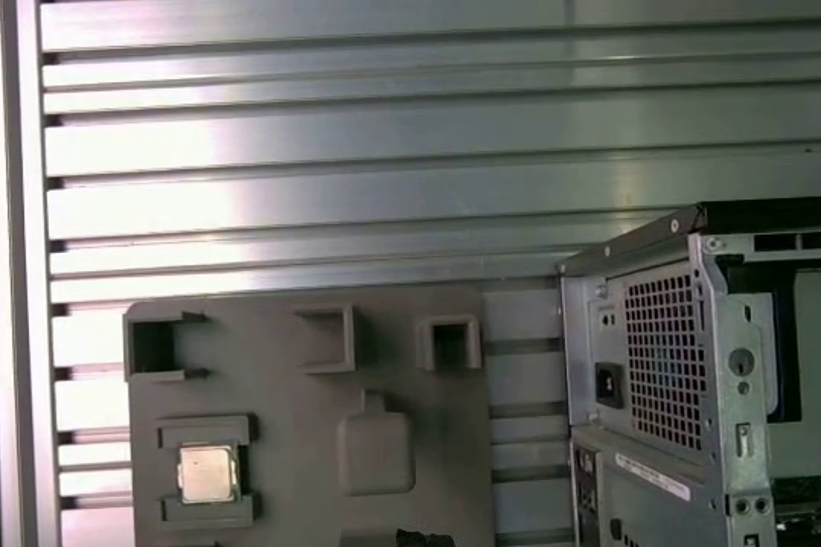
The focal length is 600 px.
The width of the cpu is 0.03m.
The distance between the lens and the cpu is 0.35m.
